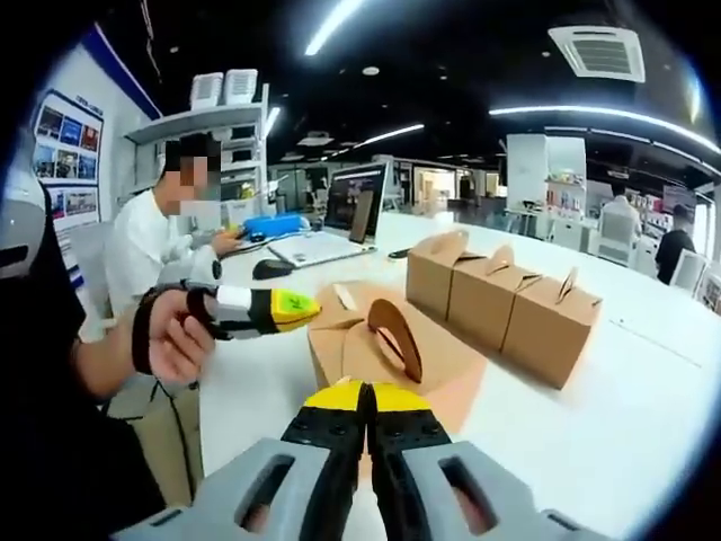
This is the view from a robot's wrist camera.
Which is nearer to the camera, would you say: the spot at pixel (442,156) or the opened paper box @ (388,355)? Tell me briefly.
The opened paper box @ (388,355), I think.
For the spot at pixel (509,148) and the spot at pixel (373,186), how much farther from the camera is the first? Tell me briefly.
Something like 324.1 cm.
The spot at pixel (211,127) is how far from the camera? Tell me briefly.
Roughly 175.0 cm.
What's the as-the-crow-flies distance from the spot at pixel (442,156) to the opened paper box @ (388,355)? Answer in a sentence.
I'd say 597.2 cm.
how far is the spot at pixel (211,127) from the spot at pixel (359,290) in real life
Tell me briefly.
Best guess: 269.7 cm.
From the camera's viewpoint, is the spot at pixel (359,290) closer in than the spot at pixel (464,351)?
No.
